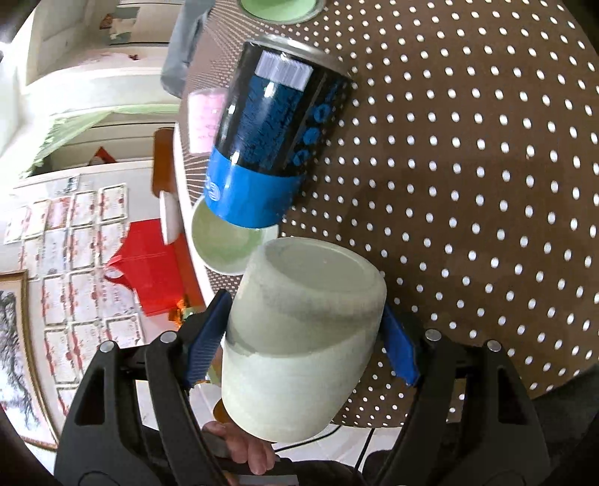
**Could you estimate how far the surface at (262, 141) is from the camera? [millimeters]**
108

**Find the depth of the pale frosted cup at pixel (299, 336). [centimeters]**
7.7

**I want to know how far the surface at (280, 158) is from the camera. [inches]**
4.6

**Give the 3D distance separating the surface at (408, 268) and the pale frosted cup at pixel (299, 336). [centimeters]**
6.5

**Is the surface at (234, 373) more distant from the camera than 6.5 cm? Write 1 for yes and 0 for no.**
1

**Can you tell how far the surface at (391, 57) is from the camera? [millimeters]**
91

